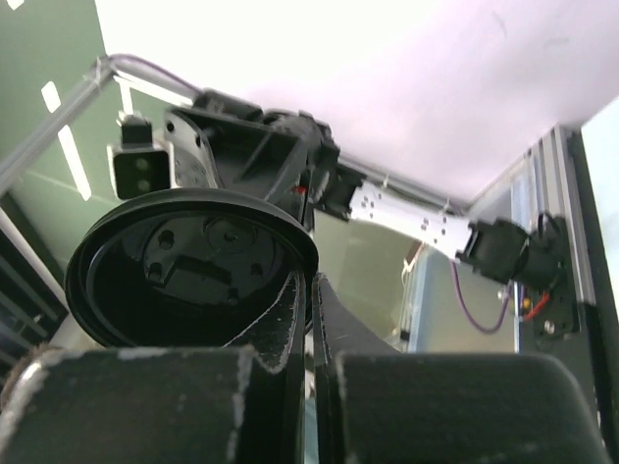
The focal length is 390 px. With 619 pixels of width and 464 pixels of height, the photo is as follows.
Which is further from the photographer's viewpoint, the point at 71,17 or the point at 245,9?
the point at 71,17

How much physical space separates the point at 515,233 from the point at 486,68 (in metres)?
0.312

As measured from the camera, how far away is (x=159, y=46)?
0.816m

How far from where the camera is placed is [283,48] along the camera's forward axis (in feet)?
2.419

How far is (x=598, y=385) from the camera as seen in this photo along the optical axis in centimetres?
44.0

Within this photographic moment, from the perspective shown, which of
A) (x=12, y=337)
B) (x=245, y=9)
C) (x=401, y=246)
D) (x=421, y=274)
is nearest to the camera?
(x=245, y=9)

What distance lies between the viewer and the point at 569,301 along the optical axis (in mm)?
517

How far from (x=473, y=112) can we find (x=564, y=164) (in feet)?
0.619

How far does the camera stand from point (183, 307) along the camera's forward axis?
157mm

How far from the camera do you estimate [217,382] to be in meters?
0.033

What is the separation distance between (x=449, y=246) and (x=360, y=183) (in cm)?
17.1

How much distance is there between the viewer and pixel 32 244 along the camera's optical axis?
2.889 meters

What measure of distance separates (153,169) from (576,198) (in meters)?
0.618

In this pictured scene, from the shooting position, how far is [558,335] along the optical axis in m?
0.514

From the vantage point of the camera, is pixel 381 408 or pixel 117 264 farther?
pixel 117 264

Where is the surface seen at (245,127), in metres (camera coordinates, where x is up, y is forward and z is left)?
(0.068, 0.248, 0.041)

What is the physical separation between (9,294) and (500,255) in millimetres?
3766

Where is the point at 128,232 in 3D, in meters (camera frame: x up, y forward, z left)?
(0.000, 0.132, 0.062)

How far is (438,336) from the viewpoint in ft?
2.771

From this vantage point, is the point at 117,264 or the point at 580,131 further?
the point at 580,131

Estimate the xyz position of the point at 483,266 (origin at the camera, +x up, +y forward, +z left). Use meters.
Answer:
(-0.049, 0.543, -0.248)

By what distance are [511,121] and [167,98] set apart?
2.468ft

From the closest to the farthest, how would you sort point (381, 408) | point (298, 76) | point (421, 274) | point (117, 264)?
point (381, 408) < point (117, 264) < point (298, 76) < point (421, 274)
